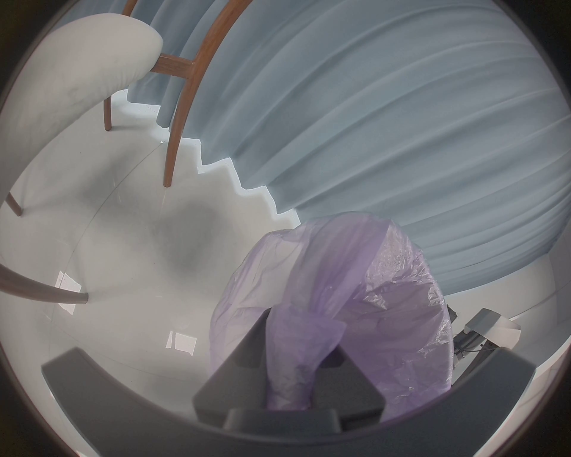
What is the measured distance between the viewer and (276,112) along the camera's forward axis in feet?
1.30

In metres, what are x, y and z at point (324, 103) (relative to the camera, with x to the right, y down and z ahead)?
(0.100, -0.323, 0.320)

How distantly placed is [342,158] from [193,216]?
1.741 feet

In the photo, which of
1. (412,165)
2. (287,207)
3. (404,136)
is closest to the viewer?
(404,136)

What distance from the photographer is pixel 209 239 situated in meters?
0.48

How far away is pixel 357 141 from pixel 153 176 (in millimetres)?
667

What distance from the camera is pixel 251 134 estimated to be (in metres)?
0.47

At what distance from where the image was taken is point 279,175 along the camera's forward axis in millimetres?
626

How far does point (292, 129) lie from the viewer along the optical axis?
397 mm

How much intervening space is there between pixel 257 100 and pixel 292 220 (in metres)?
0.56

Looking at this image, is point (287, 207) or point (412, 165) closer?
point (412, 165)

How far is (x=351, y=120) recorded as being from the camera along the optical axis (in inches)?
14.43

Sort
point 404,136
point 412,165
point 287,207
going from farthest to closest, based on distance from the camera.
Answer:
point 287,207 > point 412,165 > point 404,136

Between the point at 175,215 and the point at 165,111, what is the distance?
357mm

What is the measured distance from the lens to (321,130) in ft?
1.26

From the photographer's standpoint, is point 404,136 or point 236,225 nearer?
point 404,136

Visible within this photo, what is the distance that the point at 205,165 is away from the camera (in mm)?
546

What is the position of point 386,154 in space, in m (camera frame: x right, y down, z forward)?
(0.307, -0.227, 0.388)

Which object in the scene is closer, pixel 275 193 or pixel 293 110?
pixel 293 110

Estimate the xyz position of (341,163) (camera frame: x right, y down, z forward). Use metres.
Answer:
(0.187, -0.219, 0.473)

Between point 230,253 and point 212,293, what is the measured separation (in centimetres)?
15.5

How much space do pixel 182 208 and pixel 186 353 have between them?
442 mm

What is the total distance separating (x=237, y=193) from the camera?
62.7cm
